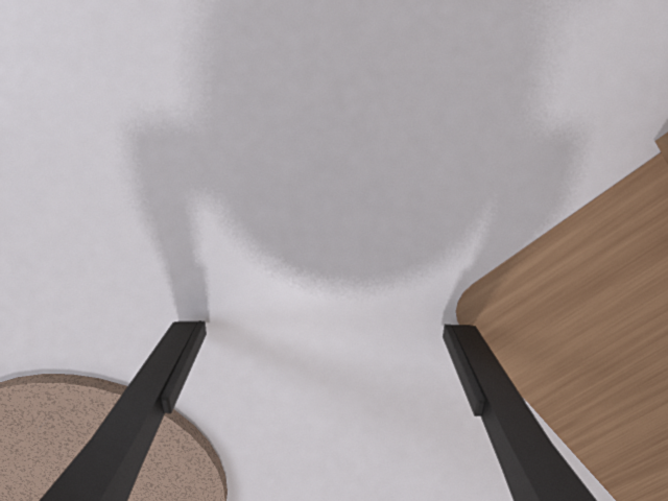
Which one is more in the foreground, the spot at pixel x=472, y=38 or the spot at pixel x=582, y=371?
the spot at pixel x=472, y=38
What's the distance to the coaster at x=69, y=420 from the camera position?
5.2 inches
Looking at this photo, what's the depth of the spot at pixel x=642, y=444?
5.6 inches
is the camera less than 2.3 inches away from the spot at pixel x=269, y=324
no
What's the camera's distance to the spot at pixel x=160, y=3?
3.6 inches
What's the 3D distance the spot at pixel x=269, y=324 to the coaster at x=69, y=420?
2.7 inches
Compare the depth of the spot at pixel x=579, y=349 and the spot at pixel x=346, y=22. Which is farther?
the spot at pixel x=579, y=349
